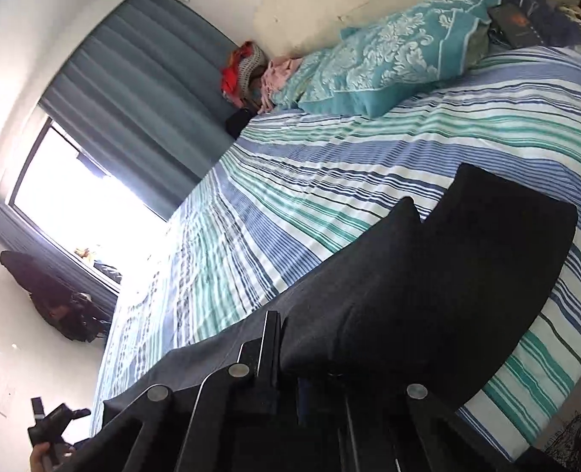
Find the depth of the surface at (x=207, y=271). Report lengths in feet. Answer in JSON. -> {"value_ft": 1.9}
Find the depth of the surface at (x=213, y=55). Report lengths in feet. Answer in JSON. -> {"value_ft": 6.5}
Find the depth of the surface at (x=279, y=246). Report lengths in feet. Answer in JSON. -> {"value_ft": 1.4}
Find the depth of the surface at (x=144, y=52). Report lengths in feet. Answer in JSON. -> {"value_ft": 5.5}
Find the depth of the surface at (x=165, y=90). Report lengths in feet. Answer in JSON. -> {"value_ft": 6.0}
